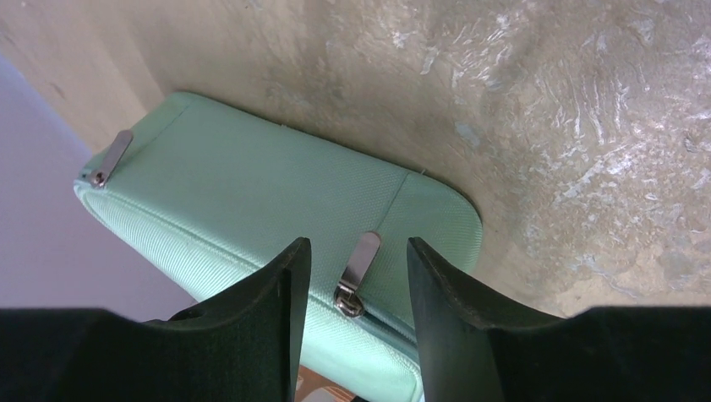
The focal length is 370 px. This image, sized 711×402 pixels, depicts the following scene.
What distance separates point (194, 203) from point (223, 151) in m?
0.036

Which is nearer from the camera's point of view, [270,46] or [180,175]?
[270,46]

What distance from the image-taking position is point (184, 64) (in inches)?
9.45

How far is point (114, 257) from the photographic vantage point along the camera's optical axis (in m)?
0.704

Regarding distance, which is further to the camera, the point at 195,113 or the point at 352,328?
the point at 195,113

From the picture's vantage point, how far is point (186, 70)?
0.244 m

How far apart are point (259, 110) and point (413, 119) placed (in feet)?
0.357

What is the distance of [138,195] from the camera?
0.212 meters

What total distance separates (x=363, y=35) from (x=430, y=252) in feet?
0.315

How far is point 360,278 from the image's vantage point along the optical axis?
163 millimetres

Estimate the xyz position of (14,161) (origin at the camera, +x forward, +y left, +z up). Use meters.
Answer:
(0.489, 0.450, 0.052)

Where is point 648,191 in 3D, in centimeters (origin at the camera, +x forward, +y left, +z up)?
(14.3, -11.7, 0.4)

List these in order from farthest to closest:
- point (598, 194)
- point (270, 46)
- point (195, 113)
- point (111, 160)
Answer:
point (195, 113), point (111, 160), point (270, 46), point (598, 194)

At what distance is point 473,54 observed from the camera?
138mm

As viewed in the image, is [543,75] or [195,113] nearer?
[543,75]

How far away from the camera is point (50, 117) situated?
0.498 meters

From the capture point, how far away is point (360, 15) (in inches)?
5.88

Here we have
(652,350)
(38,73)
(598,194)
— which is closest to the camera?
(652,350)

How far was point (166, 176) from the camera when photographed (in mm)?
216

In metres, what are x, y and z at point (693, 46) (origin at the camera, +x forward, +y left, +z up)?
(0.103, -0.097, 0.044)

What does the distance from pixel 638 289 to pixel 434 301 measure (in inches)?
6.28

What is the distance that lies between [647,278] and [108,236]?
778 millimetres

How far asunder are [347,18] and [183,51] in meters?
0.130
